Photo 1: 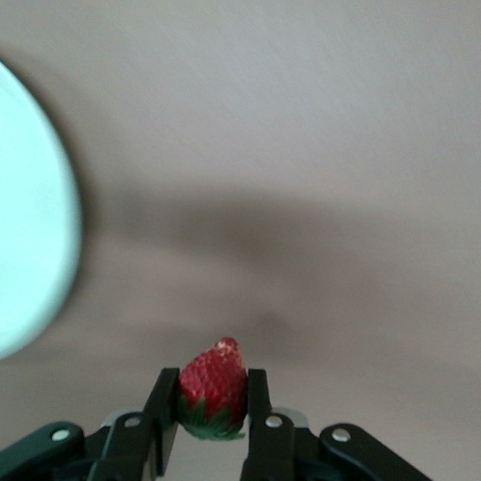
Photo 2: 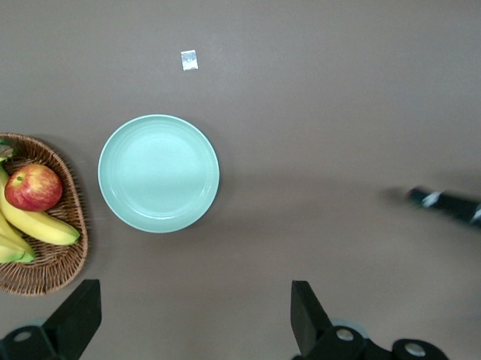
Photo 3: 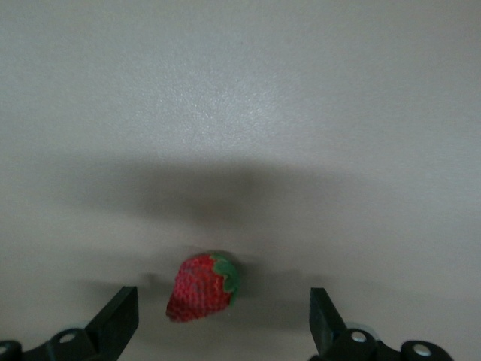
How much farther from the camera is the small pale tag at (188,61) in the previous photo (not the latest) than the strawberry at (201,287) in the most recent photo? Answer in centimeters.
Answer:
37.0cm
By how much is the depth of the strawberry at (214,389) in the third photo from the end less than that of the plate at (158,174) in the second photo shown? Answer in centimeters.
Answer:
40.4cm
